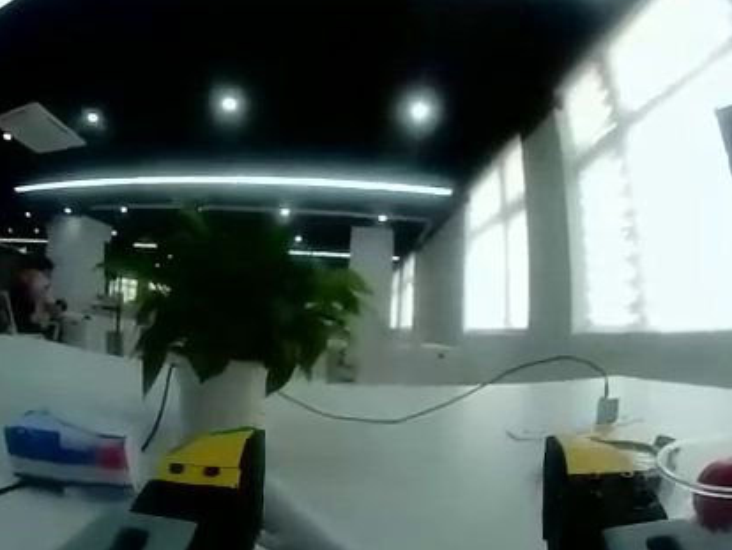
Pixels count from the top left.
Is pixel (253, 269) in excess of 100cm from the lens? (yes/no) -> No.
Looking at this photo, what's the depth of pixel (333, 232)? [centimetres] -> Approximately 557.4cm.
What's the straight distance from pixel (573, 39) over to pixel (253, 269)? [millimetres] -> Approximately 2854mm.
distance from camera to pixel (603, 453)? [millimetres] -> Approximately 82mm.
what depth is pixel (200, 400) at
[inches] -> Approximately 17.2in.
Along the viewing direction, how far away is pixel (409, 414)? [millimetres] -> Approximately 736mm.
